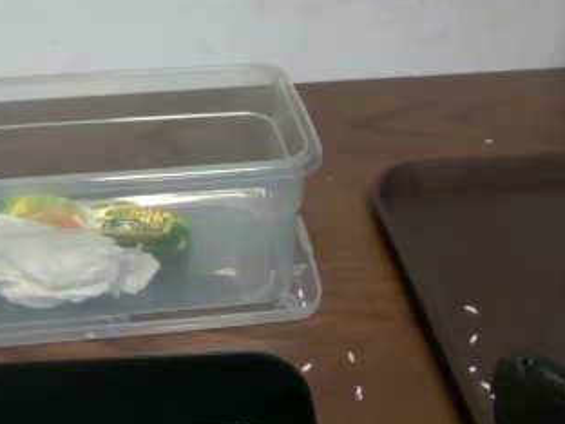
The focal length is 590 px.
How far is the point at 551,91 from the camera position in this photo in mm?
600

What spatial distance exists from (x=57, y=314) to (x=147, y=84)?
15.0cm

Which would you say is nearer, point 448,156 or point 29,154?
point 29,154

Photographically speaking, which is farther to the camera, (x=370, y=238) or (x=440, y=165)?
(x=440, y=165)

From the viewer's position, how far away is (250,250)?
13.07 inches

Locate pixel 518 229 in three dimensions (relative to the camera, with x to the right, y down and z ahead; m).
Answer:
(0.156, 0.011, 0.410)

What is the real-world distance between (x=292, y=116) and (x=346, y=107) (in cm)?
24.3

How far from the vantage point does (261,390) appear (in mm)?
263

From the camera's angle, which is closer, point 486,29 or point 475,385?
point 475,385

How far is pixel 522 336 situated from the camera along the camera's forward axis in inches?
13.00

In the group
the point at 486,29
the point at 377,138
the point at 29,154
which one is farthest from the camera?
the point at 486,29

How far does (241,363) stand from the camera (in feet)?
0.84

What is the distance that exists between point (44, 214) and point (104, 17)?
12.10 inches

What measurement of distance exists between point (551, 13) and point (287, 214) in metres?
0.45

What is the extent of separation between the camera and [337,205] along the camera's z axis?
43.1 cm

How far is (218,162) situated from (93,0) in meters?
0.24

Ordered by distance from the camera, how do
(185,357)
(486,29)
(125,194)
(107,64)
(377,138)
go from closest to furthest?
1. (185,357)
2. (125,194)
3. (377,138)
4. (107,64)
5. (486,29)

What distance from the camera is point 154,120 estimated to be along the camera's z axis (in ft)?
1.24

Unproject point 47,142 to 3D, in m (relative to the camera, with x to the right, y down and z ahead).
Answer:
(-0.157, -0.047, 0.379)

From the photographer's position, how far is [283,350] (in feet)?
1.05

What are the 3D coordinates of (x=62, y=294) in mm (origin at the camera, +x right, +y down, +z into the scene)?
(-120, 45, 312)

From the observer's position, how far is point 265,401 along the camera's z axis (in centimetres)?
26.5

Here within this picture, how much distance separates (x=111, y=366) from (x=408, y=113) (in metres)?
0.39
